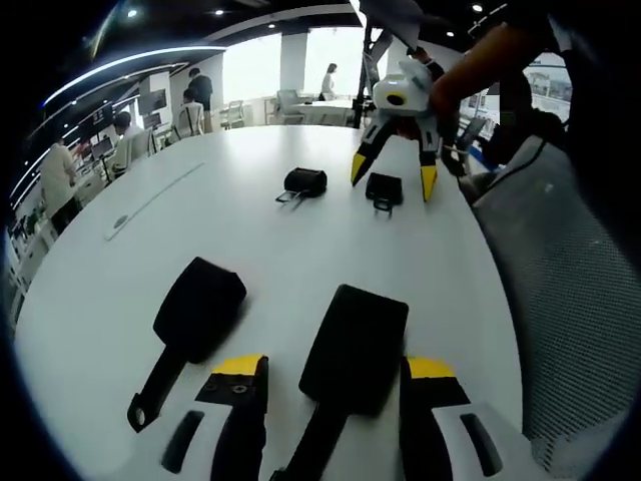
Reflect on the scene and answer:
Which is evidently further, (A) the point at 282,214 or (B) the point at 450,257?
(A) the point at 282,214

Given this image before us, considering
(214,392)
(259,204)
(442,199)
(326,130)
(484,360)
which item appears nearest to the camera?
(214,392)

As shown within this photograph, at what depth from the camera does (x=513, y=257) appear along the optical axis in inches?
7.35

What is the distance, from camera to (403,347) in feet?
0.445

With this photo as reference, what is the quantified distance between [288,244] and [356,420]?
0.165 m

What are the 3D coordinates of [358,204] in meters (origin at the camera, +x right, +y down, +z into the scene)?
(0.034, -0.067, 0.267)

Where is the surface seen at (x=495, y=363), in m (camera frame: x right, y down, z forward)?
(0.131, 0.085, 0.118)

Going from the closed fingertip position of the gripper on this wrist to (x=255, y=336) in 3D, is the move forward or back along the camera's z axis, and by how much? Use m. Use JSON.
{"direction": "forward", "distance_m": 0.023}

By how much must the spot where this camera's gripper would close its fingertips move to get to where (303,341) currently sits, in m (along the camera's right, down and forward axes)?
(-0.023, -0.001, 0.023)

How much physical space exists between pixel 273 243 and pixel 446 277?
174mm

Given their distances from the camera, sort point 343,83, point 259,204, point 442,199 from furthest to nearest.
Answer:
point 343,83 → point 442,199 → point 259,204

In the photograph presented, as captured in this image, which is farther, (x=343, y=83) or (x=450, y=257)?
(x=343, y=83)

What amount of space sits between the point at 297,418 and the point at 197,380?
2.91 inches

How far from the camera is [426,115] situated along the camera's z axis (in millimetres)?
229

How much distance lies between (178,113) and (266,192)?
2827 mm

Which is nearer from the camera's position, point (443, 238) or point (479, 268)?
point (479, 268)

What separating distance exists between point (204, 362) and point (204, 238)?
14.5 cm

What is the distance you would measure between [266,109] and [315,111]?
261.8 centimetres

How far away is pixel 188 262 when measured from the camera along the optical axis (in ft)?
0.607

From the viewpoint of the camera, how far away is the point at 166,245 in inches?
7.99

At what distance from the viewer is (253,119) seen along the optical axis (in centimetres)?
348.3

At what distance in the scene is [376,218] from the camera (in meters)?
0.245

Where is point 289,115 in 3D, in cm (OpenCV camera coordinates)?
(-45.6, -153.8, 190.8)

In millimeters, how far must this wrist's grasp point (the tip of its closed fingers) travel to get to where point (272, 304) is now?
69

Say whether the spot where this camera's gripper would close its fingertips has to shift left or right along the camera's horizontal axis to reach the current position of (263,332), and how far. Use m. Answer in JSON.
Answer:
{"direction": "left", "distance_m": 0.052}

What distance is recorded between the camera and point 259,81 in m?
3.160

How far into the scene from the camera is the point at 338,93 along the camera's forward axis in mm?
3225
